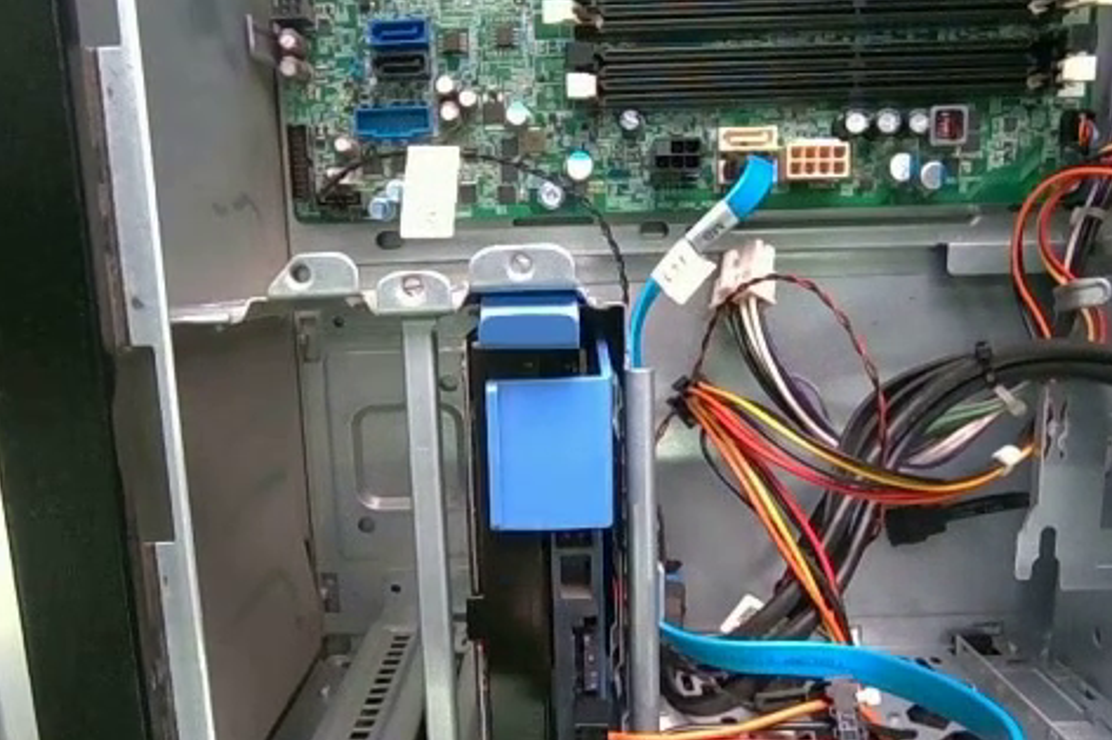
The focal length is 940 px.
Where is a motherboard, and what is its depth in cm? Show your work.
Position in the image: (616, 29)
Endpoints: (274, 42), (1094, 42)
Size in the image = 1094 - 274 = 820 px
Actual size ≈ 23.2 cm
Distance from the camera = focal length * actual size / size in the image = 940 * 23.2 / 820 = 26.6 cm
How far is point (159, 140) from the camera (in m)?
0.207
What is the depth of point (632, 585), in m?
0.173
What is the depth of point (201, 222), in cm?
23.0
